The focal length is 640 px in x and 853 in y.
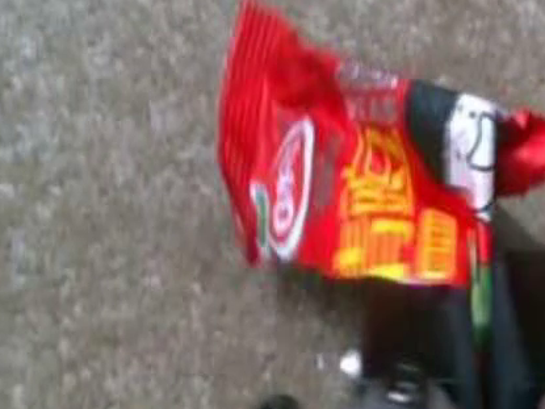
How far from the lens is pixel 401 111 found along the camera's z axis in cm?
11.0

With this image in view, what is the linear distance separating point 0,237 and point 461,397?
0.093 m

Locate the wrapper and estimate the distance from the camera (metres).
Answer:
(351, 188), 0.110 metres

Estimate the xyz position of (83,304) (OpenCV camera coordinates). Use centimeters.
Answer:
(-3.4, 1.4, 13.0)

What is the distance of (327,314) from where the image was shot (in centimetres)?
12.3

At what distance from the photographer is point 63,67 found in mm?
151

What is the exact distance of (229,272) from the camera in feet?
0.422

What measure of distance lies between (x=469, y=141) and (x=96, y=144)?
0.079m

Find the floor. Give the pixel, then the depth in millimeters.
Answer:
(36, 5), 159 millimeters

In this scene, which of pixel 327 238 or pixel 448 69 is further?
pixel 448 69

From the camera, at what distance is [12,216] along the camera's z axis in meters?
0.138

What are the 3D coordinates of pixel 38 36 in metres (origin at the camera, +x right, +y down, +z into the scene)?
(-0.050, -0.028, 0.155)

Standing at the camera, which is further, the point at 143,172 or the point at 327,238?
the point at 143,172

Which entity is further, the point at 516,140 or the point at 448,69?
the point at 448,69

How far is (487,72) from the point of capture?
140 mm

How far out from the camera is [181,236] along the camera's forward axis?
133mm

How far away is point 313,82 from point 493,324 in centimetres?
4.5

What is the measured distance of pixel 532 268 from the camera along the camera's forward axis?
0.101 meters

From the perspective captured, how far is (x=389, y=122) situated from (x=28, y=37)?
87 mm
